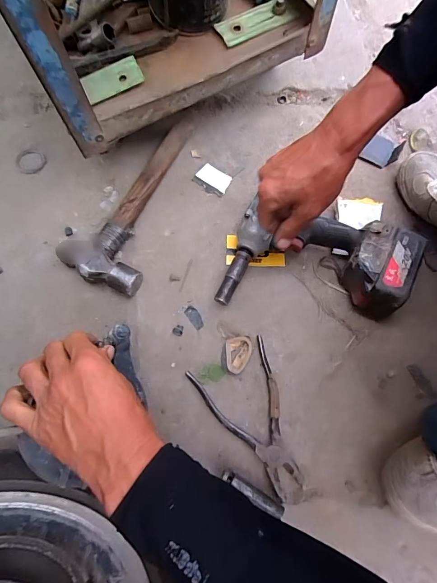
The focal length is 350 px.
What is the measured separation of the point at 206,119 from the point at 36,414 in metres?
0.530

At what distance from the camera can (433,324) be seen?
0.499m

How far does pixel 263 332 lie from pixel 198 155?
315 mm

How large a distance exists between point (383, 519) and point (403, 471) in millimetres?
64

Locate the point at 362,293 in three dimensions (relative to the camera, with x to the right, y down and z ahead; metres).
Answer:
(0.189, 0.002, 0.457)

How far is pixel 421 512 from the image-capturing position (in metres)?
0.387

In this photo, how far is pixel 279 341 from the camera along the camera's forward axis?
0.483 metres

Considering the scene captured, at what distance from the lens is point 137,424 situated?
0.280 m

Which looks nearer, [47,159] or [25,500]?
[25,500]

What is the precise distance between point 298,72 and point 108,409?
654 millimetres

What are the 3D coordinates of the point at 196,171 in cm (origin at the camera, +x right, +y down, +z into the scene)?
(-3.6, -19.8, 57.3)

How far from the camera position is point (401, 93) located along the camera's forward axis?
11.89 inches

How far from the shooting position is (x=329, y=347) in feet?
1.577

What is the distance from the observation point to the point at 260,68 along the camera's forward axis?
49.8cm

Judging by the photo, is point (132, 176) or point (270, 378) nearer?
point (270, 378)

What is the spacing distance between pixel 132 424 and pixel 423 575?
380 mm

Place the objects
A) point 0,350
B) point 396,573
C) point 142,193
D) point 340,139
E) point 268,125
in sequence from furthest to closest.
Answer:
1. point 268,125
2. point 142,193
3. point 0,350
4. point 396,573
5. point 340,139

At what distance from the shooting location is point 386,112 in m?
0.308

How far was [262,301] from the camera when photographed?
0.504 meters

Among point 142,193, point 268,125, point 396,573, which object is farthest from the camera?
point 268,125

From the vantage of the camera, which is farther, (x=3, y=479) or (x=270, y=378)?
(x=270, y=378)

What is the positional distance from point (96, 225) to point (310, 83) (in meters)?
0.464

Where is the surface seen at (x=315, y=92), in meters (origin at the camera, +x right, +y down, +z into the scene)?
(0.177, -0.362, 0.634)
